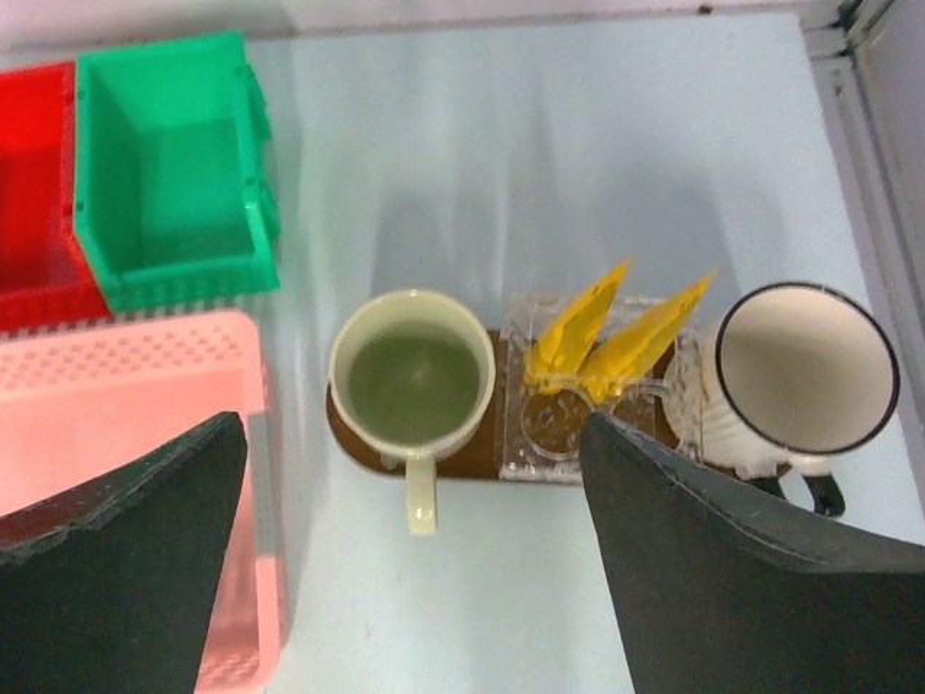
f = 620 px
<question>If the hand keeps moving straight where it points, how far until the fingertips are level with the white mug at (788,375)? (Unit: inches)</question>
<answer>4.8 inches</answer>
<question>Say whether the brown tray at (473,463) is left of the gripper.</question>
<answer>nope</answer>
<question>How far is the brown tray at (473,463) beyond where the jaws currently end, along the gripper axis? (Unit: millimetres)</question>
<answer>113 millimetres</answer>
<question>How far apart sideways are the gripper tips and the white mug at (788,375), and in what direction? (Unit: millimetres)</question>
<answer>right by 206 millimetres</answer>
